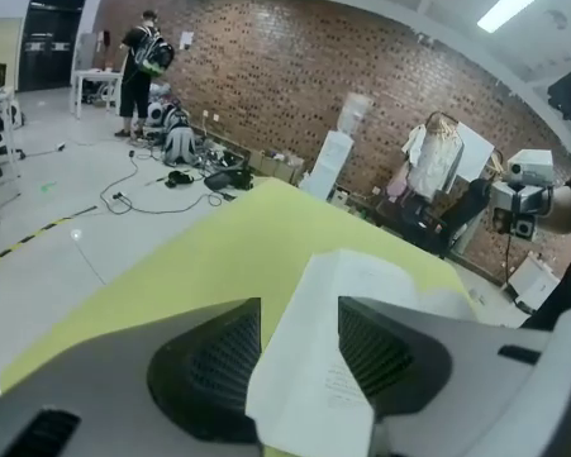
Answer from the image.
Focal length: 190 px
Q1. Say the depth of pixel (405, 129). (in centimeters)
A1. 190.0 cm

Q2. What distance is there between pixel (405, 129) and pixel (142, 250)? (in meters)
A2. 2.842 m

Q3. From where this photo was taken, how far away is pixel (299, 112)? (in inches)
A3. 89.9 in

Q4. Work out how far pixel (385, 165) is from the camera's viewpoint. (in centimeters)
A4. 219.9 cm

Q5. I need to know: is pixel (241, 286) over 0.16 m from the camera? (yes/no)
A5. Yes

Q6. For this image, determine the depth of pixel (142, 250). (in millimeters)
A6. 1058 mm

